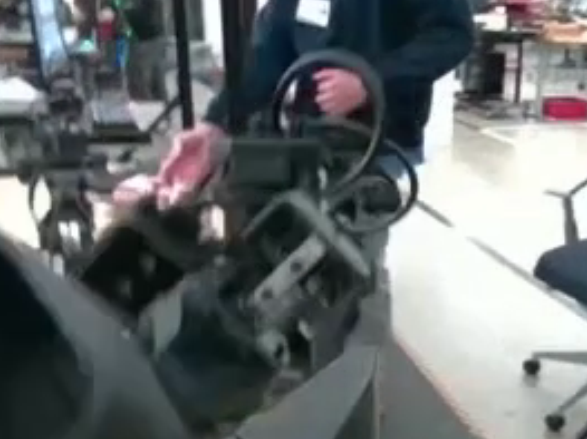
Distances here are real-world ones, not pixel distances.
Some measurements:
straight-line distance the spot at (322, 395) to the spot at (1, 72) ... 3.49 m
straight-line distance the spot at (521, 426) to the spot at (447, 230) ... 2.26 m
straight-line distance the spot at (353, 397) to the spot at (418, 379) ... 2.85 m
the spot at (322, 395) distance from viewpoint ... 0.09 m
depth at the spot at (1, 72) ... 3.31 m
